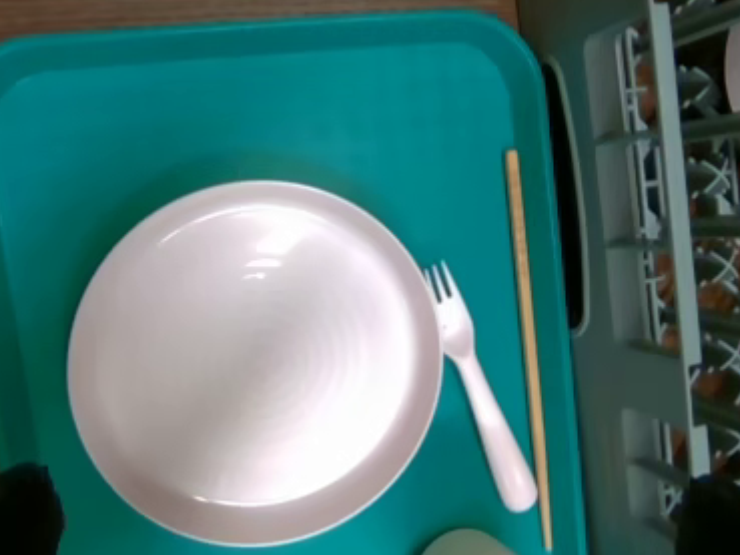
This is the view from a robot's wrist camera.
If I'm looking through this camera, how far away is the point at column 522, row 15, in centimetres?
36.3
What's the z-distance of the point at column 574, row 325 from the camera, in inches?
14.5
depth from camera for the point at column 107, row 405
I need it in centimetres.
32.3
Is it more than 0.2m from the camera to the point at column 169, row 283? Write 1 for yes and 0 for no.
1
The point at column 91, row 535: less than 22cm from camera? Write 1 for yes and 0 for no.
0
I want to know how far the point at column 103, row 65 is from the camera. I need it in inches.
12.5
